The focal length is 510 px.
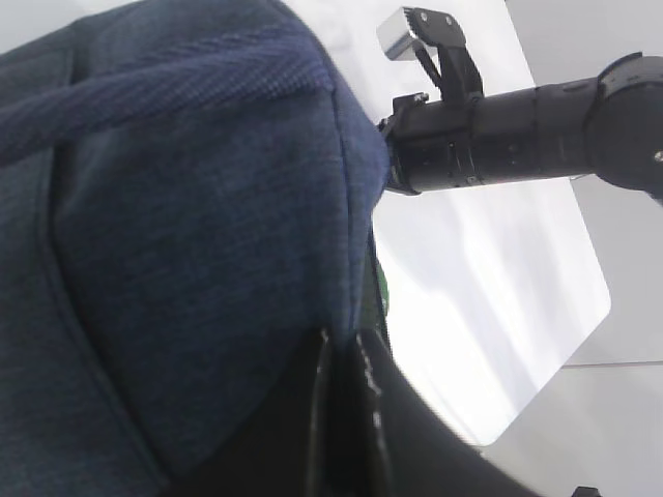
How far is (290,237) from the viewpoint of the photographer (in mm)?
113

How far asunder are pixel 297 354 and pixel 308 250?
0.074ft

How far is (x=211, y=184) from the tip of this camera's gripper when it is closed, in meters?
0.052

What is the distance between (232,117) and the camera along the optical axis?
0.374ft

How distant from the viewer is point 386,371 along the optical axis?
4.01 inches

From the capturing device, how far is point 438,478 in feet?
0.224

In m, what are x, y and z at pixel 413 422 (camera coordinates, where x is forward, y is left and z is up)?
(0.083, -0.013, -0.031)

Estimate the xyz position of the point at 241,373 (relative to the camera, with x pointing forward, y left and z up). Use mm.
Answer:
(115, 20, -32)

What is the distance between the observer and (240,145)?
114 mm

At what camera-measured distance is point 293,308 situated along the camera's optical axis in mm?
113

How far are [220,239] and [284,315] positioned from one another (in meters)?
0.022

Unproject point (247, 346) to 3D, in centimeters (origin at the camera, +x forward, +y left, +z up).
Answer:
(11.5, 1.9, -2.6)

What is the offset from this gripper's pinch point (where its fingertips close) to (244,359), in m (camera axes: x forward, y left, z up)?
(-0.006, 0.022, 0.003)

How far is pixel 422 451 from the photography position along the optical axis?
0.248 ft

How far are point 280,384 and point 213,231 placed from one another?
1.47 inches

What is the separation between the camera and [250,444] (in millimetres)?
76

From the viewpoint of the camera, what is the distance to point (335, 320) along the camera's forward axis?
0.363 ft

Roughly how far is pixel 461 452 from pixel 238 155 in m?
0.074

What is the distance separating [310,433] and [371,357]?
0.084ft
